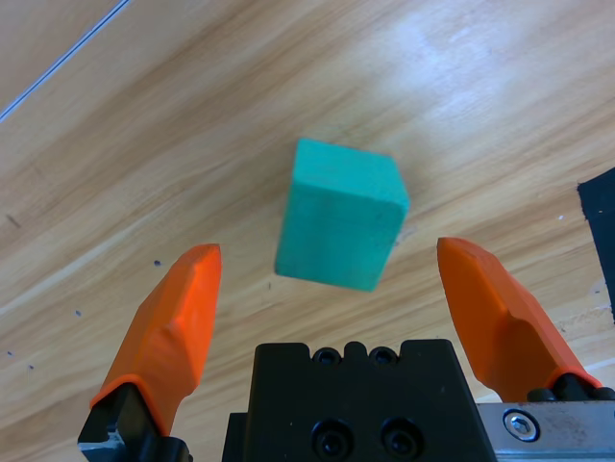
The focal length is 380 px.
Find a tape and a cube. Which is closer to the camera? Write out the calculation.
Tape: at (601, 232), depth ≈ 17.4 cm
Cube: at (341, 217), depth ≈ 12.7 cm
Comparison: 12.7 < 17.4
Answer: cube
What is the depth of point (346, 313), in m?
0.209
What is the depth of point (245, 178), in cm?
16.5
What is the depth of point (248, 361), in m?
0.234
